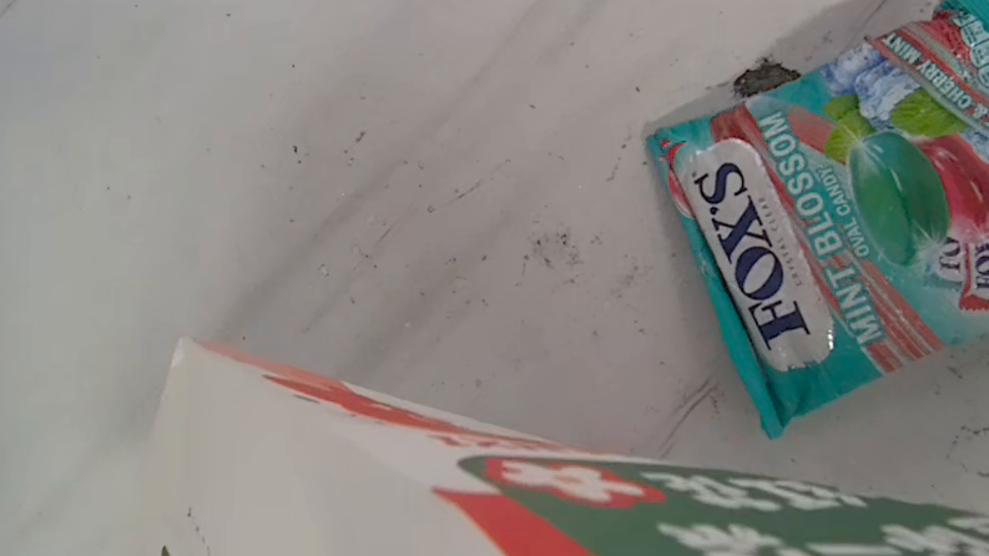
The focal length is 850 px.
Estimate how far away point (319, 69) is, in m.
0.440
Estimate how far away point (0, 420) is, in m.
0.453
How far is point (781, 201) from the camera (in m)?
0.349
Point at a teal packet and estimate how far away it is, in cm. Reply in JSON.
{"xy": [894, 202], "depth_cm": 33.1}
